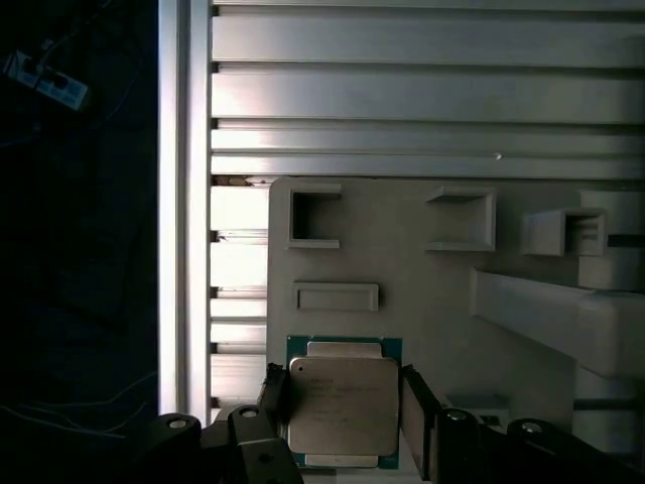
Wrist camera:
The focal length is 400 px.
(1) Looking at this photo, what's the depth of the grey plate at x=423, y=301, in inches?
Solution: 10.9 inches, roughly.
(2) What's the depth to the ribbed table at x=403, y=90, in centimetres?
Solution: It's 28.0 centimetres away.
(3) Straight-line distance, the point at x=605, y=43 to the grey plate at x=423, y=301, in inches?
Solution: I get 8.7 inches.
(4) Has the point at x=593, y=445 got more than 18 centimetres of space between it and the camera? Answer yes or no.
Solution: Yes.
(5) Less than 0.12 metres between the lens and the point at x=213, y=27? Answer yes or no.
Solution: No.
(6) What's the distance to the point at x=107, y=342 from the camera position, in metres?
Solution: Close to 1.108 metres.
